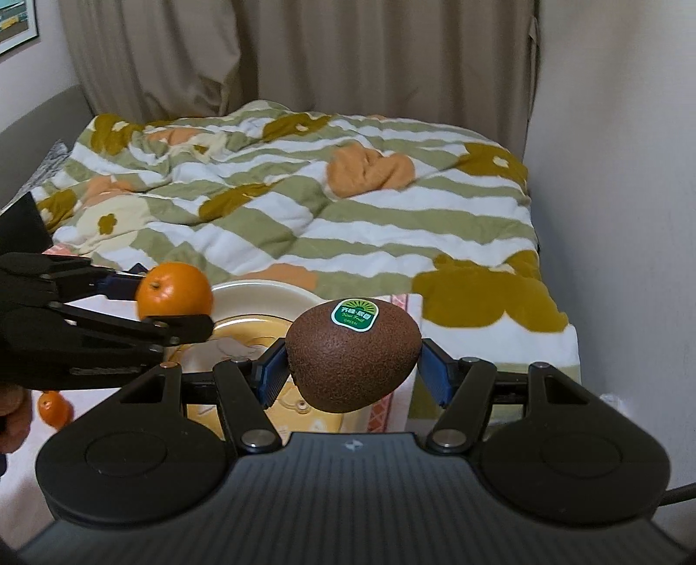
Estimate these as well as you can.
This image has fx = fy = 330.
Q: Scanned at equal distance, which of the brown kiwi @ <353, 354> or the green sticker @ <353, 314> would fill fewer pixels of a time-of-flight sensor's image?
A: the green sticker
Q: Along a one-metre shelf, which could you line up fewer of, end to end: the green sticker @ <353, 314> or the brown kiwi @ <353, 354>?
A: the brown kiwi
